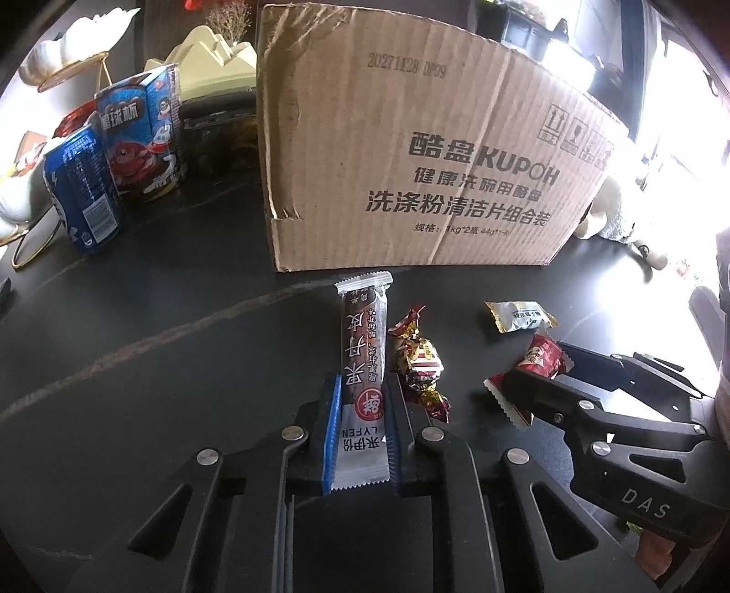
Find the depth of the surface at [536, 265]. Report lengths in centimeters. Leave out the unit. 21.8
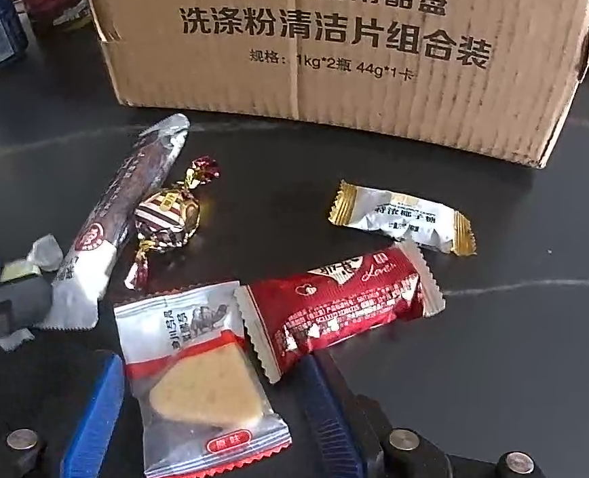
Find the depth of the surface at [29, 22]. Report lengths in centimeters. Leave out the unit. 32.5
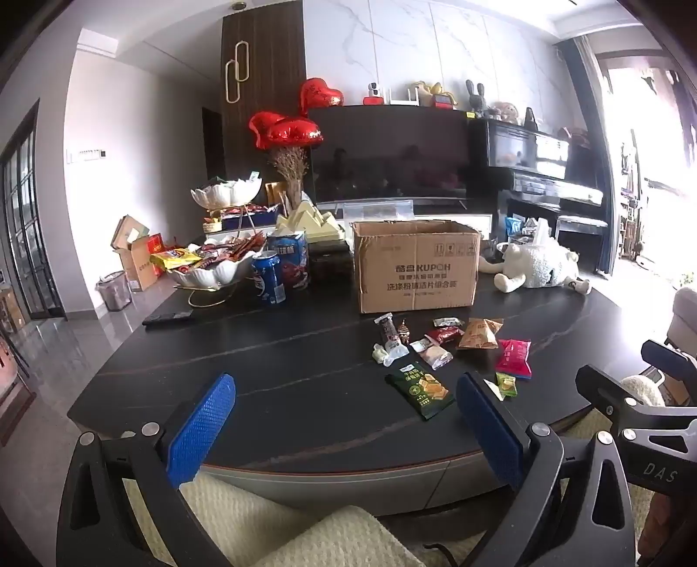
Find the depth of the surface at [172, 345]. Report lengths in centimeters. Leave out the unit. 44.5
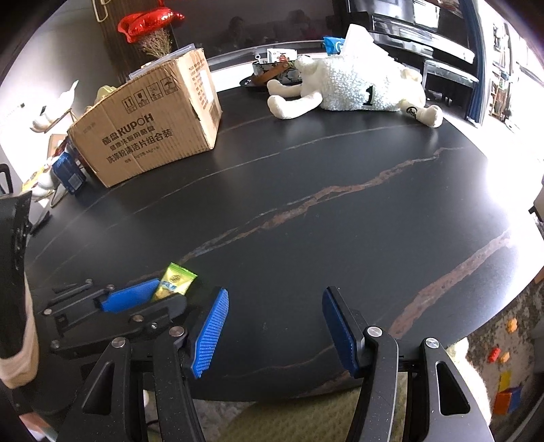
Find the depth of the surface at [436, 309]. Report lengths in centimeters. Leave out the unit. 12.0
